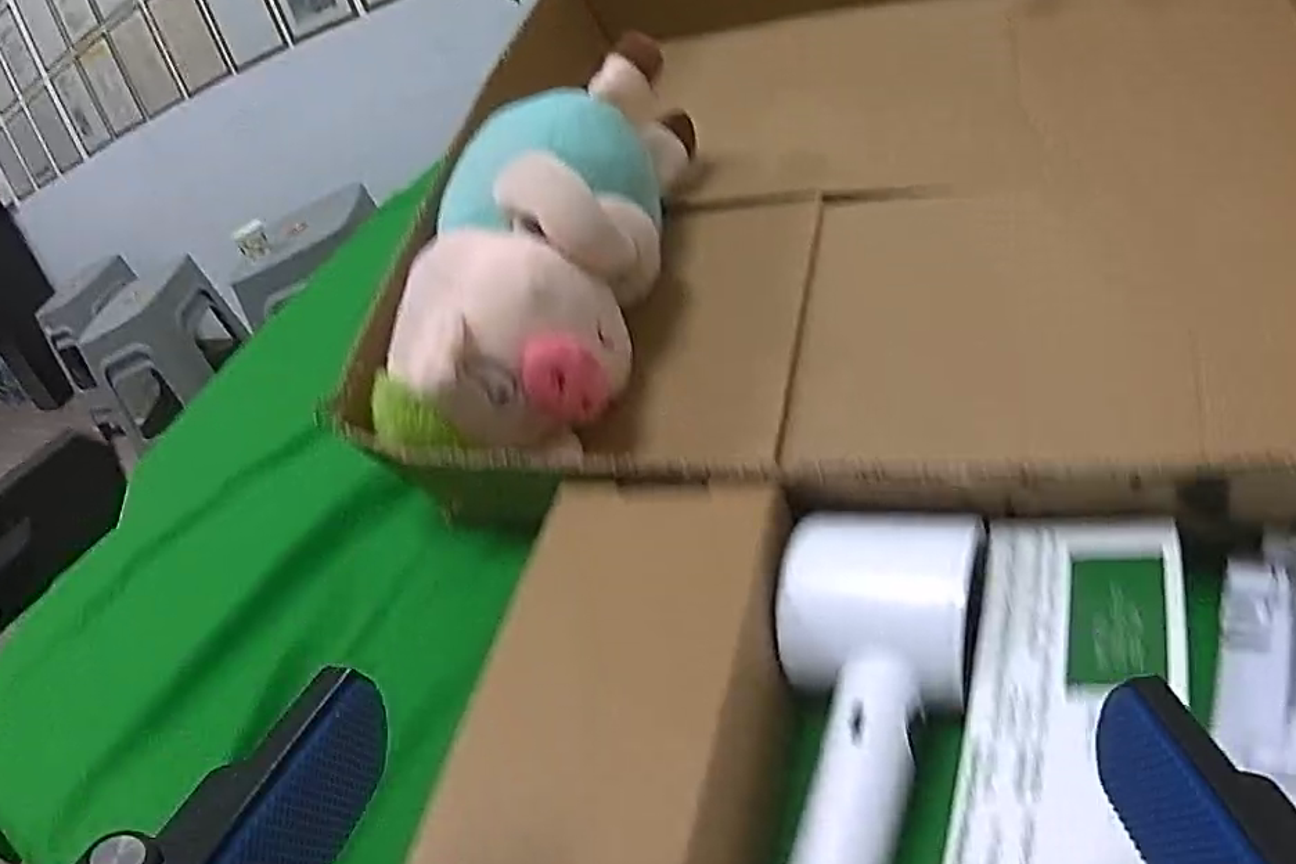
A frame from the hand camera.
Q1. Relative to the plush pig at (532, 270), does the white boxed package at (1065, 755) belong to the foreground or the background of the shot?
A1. The foreground

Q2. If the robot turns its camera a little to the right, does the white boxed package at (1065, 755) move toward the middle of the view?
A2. Yes

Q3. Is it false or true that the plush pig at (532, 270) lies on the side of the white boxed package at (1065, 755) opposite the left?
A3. False

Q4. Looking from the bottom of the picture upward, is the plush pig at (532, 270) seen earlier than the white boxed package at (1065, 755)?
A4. No

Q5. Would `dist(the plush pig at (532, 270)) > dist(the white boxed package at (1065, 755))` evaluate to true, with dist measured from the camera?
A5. Yes

